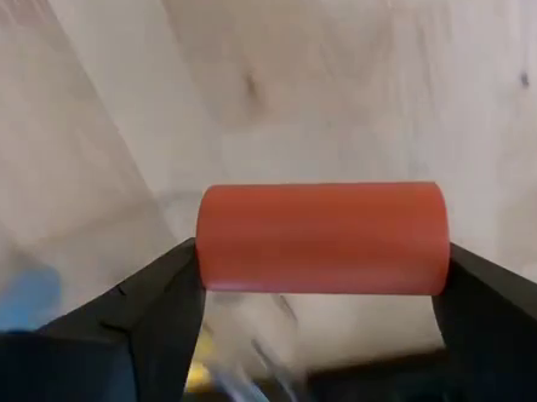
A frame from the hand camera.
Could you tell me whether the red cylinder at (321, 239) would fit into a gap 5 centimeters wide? yep
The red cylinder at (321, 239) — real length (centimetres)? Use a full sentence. In real life, the red cylinder at (321, 239) is about 5.7 centimeters long.
